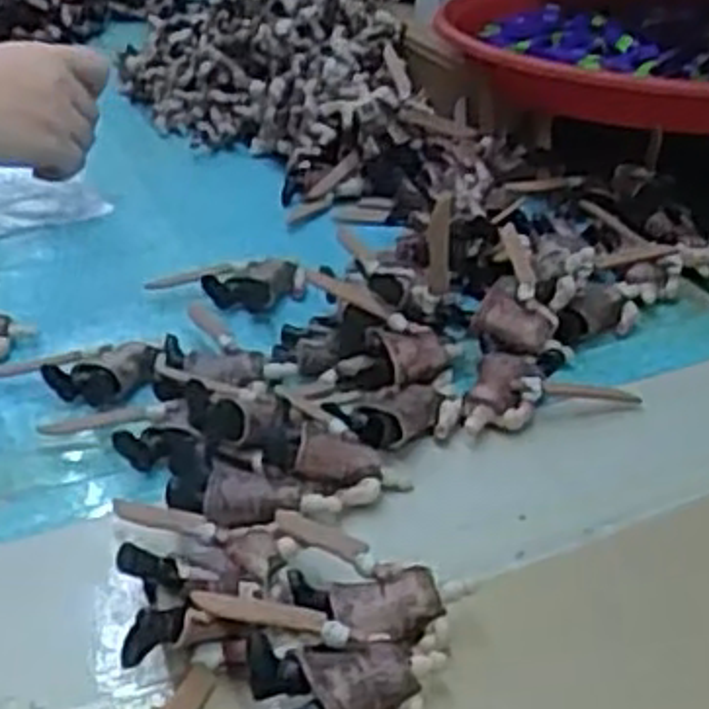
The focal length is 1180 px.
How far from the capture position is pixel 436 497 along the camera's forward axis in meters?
0.454

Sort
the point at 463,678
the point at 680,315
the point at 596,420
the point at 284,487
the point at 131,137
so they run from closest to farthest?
the point at 463,678
the point at 284,487
the point at 596,420
the point at 680,315
the point at 131,137

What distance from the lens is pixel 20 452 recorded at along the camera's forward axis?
50.0 centimetres

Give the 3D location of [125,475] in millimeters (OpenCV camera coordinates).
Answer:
(-91, 48, 475)

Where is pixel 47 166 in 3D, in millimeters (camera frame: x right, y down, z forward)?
(-176, -108, 693)

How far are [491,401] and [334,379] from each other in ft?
0.249

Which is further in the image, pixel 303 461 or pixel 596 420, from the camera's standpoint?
pixel 596 420

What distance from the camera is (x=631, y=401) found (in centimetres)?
48.7

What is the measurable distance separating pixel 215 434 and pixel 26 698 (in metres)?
0.128

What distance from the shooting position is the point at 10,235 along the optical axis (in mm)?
706

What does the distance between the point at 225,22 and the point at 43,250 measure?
0.252 meters

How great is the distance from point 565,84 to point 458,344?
0.176 m

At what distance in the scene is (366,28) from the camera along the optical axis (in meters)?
0.800

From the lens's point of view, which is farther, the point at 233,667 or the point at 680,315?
the point at 680,315

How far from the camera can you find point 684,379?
0.503 m

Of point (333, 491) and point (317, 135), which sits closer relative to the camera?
point (333, 491)

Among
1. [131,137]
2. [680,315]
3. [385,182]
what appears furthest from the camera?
[131,137]

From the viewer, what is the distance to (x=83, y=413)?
513 millimetres

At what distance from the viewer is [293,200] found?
2.331 feet

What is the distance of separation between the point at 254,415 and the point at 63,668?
0.126m

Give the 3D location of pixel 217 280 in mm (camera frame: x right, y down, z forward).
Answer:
(-68, -37, 591)

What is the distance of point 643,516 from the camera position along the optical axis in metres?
0.428

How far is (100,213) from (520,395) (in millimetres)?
341
